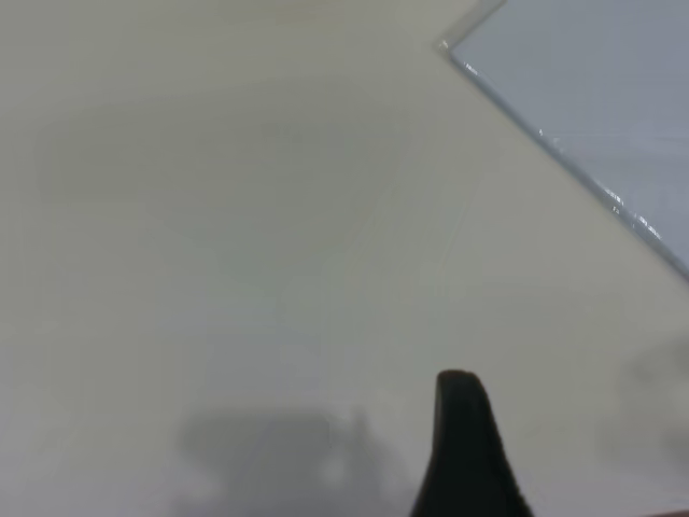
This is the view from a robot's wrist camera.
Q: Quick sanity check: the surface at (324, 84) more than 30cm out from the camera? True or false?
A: true
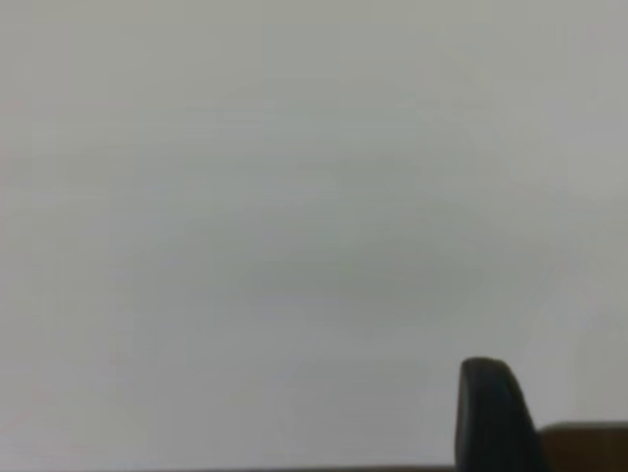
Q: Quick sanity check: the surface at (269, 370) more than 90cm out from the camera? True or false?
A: false
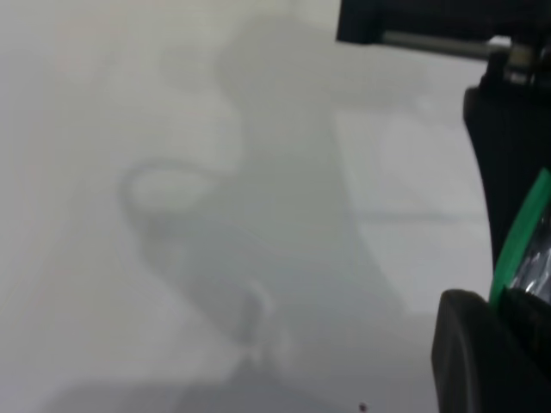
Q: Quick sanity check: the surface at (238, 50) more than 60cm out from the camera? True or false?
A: false
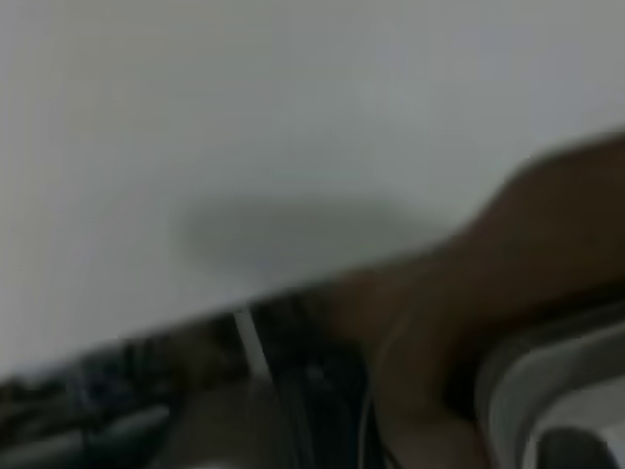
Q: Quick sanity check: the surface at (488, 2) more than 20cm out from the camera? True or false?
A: true
